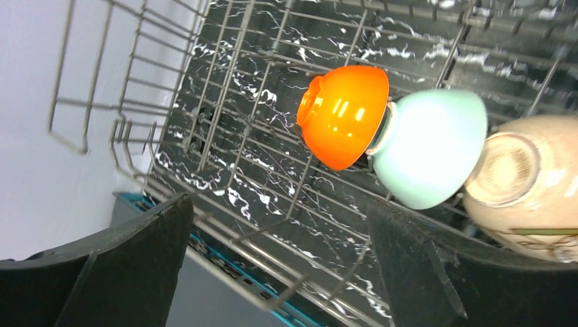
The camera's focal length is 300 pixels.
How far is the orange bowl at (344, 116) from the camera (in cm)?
29.4
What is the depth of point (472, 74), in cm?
33.5
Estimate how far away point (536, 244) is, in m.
0.207
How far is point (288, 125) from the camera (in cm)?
44.3
